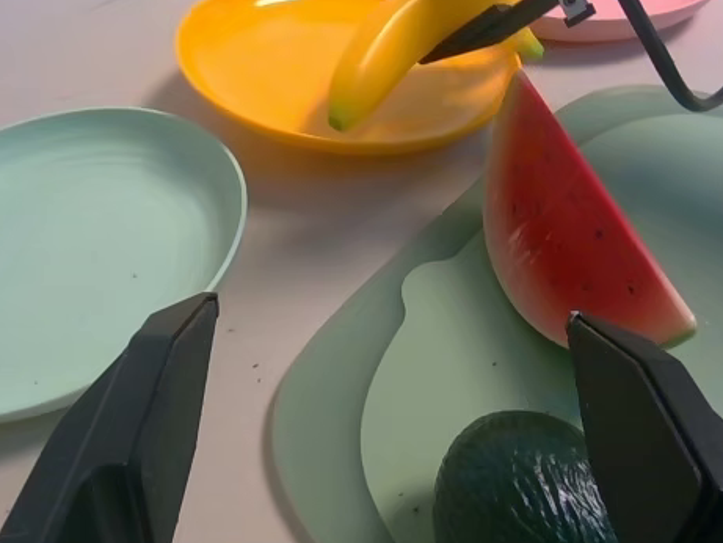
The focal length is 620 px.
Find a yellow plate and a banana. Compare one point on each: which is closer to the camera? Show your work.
Yellow plate: at (256, 79), depth: about 38.1 cm
Banana: at (403, 46), depth: about 30.6 cm
Comparison: 30.6 < 38.1
Closer: banana
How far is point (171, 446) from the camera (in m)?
0.096
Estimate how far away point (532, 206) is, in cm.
22.8
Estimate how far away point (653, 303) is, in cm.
18.1
